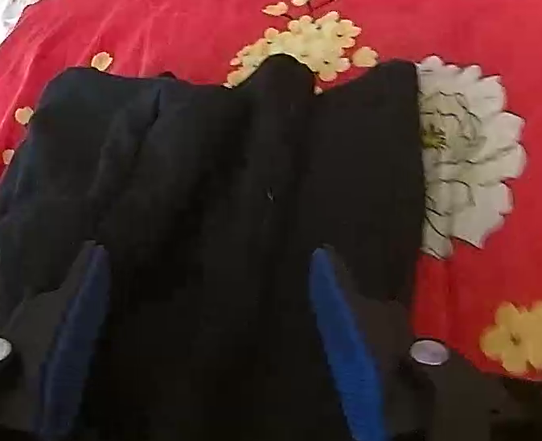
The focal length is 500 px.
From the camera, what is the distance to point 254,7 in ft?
1.084

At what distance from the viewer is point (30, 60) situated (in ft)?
1.275

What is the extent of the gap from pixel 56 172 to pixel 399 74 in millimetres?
169

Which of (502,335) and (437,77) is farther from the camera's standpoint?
(437,77)

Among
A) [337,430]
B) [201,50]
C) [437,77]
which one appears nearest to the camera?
[337,430]

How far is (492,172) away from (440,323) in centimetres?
7.2

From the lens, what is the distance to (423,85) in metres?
0.240

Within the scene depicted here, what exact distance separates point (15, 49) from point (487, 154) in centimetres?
43.1

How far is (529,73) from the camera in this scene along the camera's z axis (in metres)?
0.217

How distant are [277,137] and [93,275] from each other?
4.55 inches

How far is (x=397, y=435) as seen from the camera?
0.071m

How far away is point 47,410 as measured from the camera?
6.9 centimetres

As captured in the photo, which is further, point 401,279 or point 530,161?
point 530,161

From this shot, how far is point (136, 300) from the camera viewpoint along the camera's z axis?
178mm

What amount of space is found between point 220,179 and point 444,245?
0.319ft

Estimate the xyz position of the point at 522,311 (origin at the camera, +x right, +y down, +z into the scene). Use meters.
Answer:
(0.096, 0.038, 0.170)

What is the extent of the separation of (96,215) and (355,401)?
0.142 m

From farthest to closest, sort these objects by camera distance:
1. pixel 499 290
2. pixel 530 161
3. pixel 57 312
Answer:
pixel 530 161, pixel 499 290, pixel 57 312

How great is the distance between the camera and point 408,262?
0.173m

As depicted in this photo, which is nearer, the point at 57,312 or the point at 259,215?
the point at 57,312

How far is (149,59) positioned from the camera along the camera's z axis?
1.142 ft

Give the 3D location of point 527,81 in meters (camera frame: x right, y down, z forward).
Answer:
(0.130, -0.063, 0.216)

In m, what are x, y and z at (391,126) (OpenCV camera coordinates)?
(0.051, -0.038, 0.202)
